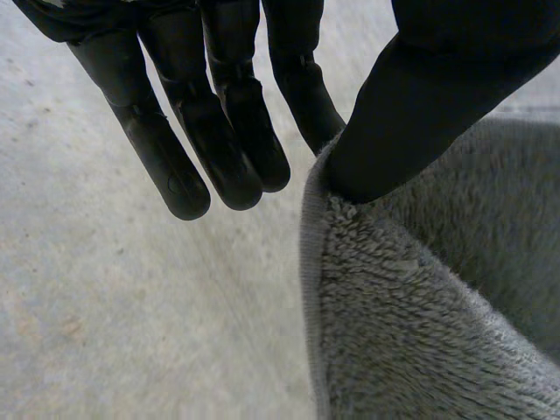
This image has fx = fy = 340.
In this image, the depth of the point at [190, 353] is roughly 60 centimetres.
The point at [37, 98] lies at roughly 63 centimetres from the camera.
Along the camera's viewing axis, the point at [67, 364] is 54 centimetres out.
